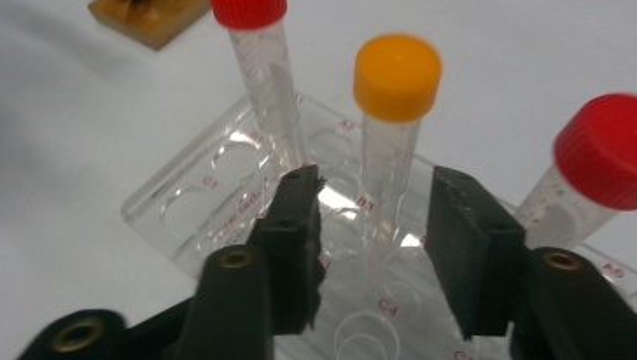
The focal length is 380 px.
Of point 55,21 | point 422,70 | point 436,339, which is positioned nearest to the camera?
point 422,70

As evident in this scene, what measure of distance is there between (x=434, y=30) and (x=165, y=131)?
0.200 meters

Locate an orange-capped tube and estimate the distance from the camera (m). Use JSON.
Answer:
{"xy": [398, 76], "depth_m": 0.086}

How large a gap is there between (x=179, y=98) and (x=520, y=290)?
23.7 cm

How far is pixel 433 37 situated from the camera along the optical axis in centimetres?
27.1

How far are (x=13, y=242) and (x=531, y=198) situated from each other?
24.3 cm

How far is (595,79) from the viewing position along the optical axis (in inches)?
9.47

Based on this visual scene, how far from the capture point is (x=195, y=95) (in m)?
0.255

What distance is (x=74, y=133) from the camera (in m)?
0.244

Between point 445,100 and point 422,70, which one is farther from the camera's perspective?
point 445,100

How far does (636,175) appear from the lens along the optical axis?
2.46 inches

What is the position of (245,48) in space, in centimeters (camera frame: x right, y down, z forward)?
(-2.1, -3.8, 11.1)

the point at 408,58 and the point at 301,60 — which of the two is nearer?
the point at 408,58

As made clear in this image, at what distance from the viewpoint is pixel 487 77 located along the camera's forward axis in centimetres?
24.7

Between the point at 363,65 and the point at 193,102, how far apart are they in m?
0.188

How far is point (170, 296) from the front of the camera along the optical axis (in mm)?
186

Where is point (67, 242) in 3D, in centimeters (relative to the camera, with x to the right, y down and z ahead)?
(-13.1, 3.2, 20.4)

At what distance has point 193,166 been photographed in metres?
0.136
